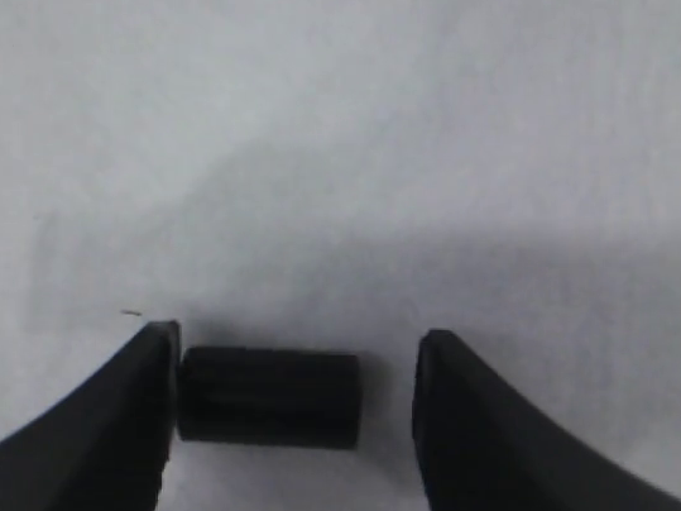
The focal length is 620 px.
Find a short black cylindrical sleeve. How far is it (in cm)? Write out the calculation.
Position in the image: (269, 399)
Opposite edges: (178, 392), (361, 401)
Apparent span = √((361 − 178)² + (401 − 392)²) = 183 px
Real span ≈ 3.3 cm
Distance = focal length × real span ÷ apparent span = 620 × 3.3 ÷ 183 = 11.2 cm
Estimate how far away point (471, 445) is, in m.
0.087
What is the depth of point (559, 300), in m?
0.123
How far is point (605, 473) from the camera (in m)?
0.070
